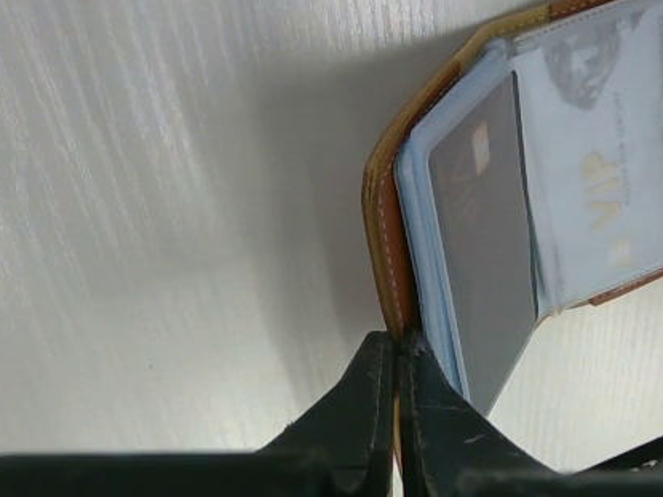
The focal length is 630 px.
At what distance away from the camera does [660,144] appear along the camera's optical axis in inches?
7.19

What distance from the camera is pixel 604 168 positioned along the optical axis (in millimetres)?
182

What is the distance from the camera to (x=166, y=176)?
15.7cm

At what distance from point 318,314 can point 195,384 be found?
4.0cm

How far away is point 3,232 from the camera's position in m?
0.151

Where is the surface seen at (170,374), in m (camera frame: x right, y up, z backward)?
(-0.045, -0.035, -0.179)

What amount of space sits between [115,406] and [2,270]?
4.8 cm

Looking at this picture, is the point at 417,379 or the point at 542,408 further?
the point at 542,408

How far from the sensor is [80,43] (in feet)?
0.462

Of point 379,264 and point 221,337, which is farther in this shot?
point 221,337

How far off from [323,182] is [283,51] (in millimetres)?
35

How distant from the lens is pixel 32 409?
0.558 ft

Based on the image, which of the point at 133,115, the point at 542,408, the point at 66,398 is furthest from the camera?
the point at 542,408

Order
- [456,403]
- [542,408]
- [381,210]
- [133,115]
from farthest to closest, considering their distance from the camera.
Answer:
1. [542,408]
2. [133,115]
3. [381,210]
4. [456,403]

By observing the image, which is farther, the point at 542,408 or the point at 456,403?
the point at 542,408

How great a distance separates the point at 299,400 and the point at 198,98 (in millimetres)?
96

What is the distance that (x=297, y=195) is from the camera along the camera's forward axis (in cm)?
17.0

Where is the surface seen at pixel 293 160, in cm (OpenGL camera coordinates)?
(-1.0, 2.3, -16.5)

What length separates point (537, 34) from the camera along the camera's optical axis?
16.0cm

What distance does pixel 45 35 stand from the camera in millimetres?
138

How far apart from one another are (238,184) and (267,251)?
0.068ft

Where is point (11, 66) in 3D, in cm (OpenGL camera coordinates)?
(-6.7, 3.8, -13.9)

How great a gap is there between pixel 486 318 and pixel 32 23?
4.81 inches
